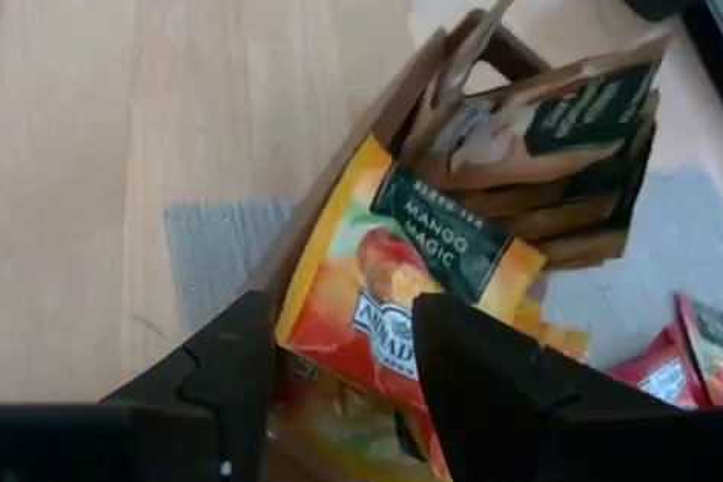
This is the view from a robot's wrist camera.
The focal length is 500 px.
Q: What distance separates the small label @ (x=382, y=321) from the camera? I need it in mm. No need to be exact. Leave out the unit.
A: 114
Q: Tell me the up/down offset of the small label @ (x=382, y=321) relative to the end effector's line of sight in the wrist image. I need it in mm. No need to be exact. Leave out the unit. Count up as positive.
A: -6
